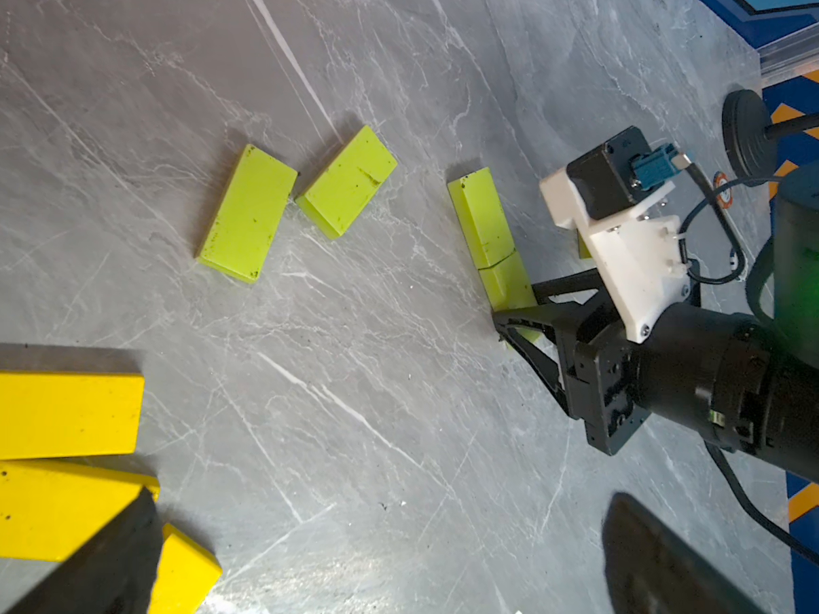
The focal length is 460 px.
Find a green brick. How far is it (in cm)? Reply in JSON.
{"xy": [343, 188], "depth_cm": 25.7}
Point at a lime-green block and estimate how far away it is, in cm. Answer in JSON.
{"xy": [240, 239], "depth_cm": 22.4}
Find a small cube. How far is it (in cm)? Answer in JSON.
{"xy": [190, 572], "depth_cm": 19.8}
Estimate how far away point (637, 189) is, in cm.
22.1
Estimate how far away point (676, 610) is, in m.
0.076
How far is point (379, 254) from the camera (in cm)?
28.0
